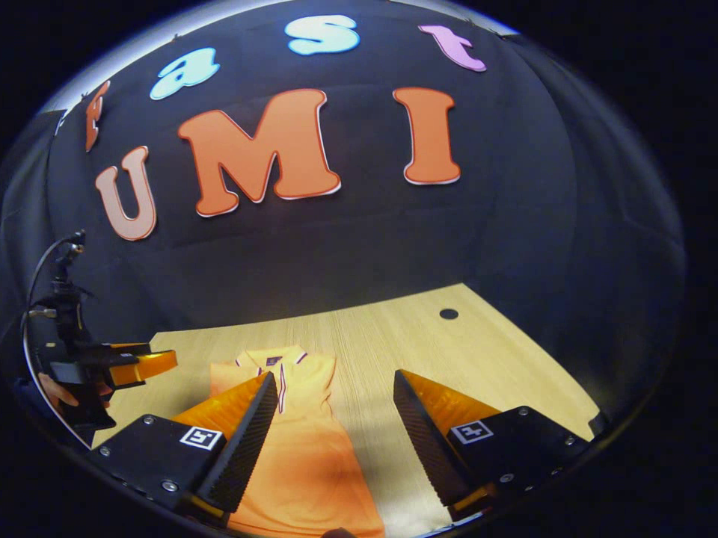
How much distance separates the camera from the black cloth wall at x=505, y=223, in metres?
The black cloth wall at x=505, y=223 appears at a camera distance of 0.682 m.
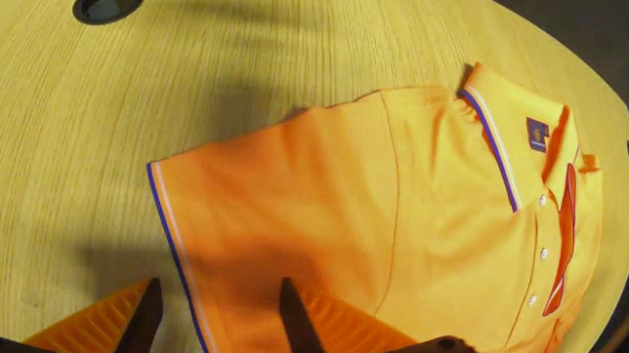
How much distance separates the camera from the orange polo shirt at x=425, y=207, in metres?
The orange polo shirt at x=425, y=207 appears at a camera distance of 0.191 m.
